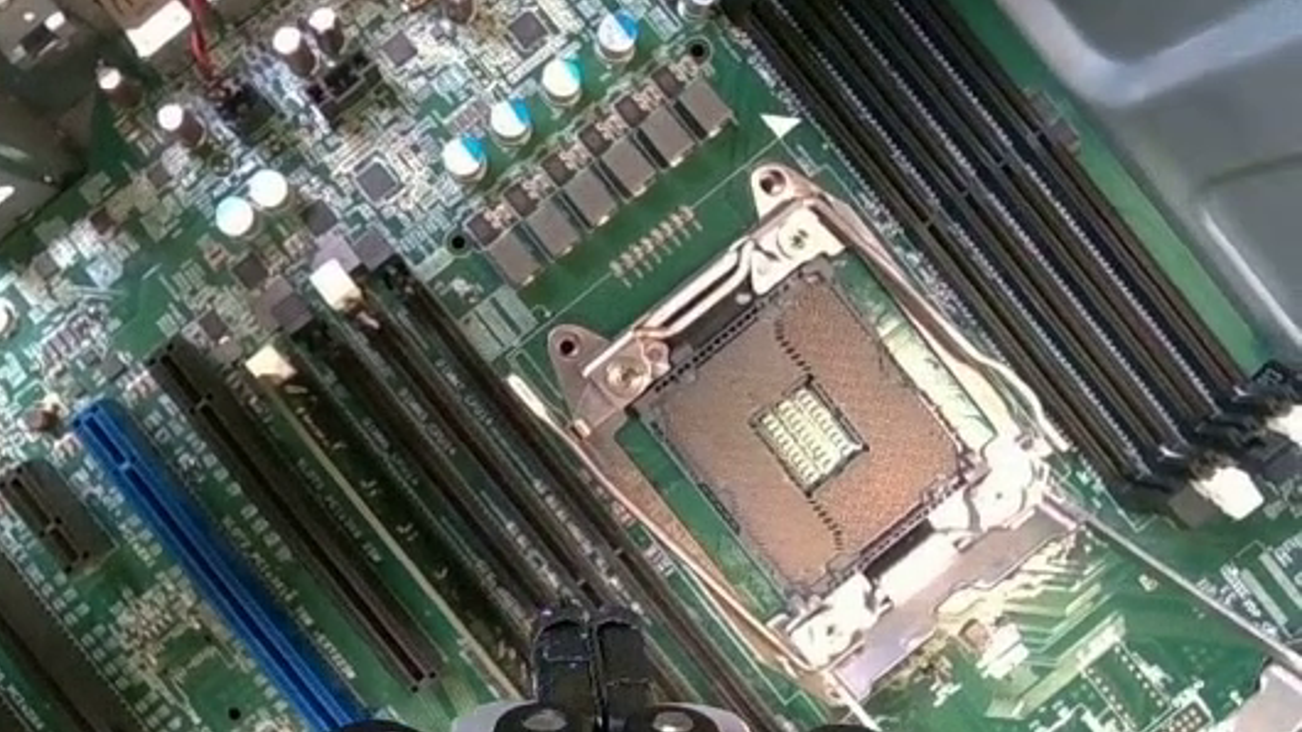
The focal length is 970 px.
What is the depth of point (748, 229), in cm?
20.6
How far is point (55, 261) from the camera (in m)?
0.209
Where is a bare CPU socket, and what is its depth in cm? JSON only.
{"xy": [792, 418], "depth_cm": 20.8}
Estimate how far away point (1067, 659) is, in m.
0.209
